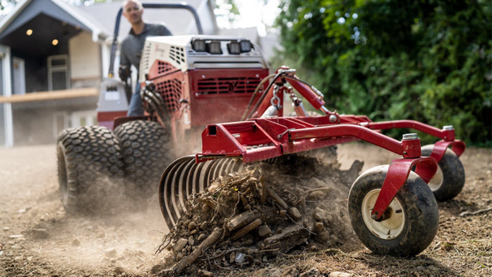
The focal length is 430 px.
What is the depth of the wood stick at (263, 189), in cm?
325.8
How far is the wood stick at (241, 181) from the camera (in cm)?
329.1
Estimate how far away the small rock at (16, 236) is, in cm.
412.1
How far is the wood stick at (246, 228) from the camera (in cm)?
303.1
